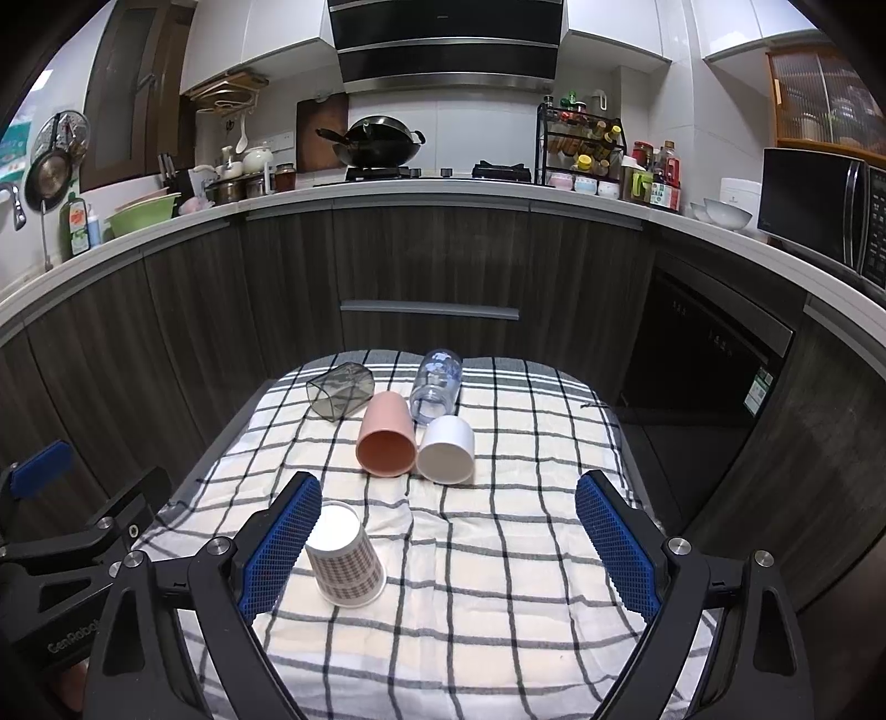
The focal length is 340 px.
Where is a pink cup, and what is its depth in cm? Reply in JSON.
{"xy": [395, 428], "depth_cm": 39.0}
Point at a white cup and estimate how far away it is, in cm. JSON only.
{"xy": [444, 461], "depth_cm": 39.3}
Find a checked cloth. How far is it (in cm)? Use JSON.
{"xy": [499, 613], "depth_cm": 26.7}
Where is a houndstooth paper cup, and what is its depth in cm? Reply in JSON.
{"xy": [346, 563], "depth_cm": 24.0}
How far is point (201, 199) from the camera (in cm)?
103.4
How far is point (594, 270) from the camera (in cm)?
94.6
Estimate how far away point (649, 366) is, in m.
0.913
